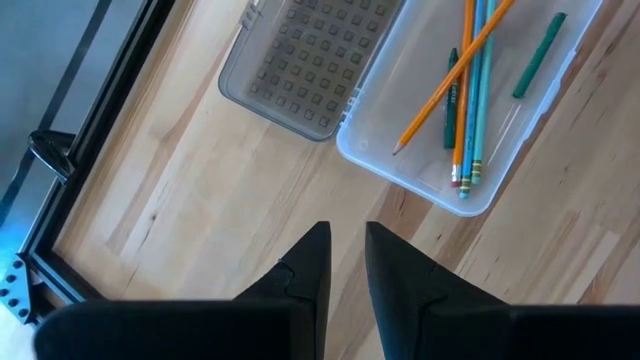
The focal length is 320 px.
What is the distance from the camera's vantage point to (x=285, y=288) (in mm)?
63

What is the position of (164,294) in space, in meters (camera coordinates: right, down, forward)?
(-0.176, 0.124, 0.358)

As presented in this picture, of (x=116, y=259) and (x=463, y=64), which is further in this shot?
(x=116, y=259)

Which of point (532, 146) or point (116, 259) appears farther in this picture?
point (116, 259)

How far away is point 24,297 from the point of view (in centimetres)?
37.7

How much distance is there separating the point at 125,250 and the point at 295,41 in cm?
30.5

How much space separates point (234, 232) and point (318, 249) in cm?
27.5

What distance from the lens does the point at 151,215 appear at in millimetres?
369

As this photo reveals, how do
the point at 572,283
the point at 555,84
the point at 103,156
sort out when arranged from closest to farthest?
the point at 555,84, the point at 572,283, the point at 103,156

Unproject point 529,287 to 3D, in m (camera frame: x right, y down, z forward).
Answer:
(0.171, 0.087, 0.265)

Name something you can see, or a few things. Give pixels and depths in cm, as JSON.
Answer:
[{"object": "box", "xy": [410, 158], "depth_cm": 29.3}]

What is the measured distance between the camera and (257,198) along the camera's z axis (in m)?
0.334

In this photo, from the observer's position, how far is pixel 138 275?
1.211 ft

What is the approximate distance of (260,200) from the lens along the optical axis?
13.13 inches

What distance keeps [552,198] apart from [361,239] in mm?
163

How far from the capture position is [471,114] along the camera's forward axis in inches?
10.78

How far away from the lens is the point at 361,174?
1.008 feet

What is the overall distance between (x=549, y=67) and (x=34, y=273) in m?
0.583
